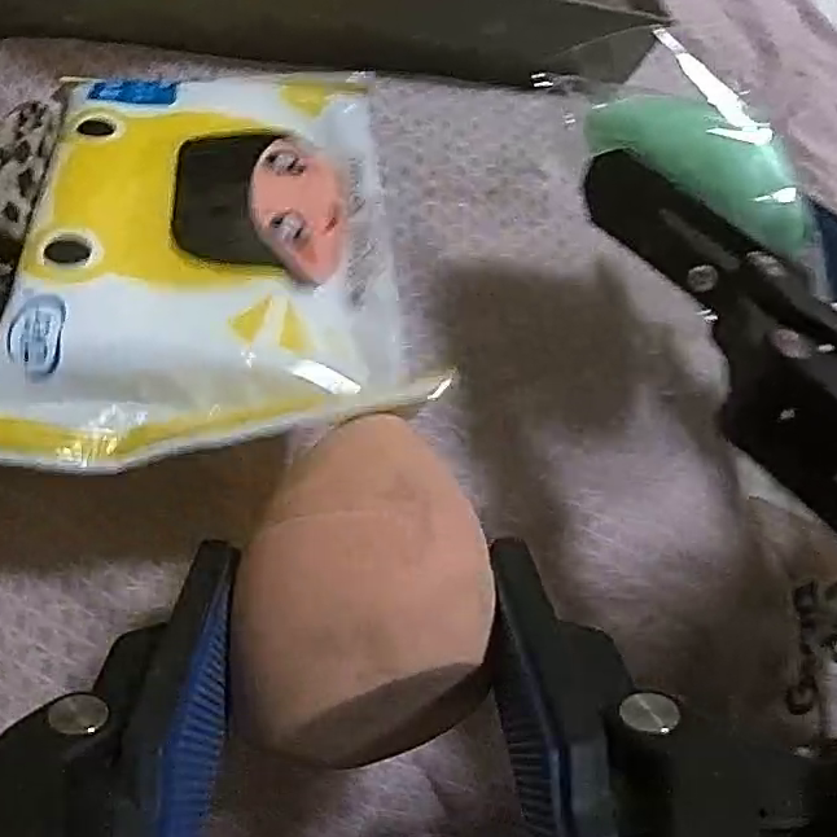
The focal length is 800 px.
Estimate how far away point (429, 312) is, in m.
0.195
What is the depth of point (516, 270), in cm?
20.9
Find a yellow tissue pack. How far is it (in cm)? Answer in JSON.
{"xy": [209, 255], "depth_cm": 13.4}
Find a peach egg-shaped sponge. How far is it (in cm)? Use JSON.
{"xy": [364, 618], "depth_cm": 9.5}
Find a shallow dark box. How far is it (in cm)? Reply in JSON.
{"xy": [118, 9], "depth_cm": 17.9}
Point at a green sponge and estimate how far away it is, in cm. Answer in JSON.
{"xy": [701, 158], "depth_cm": 15.6}
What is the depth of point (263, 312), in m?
0.129
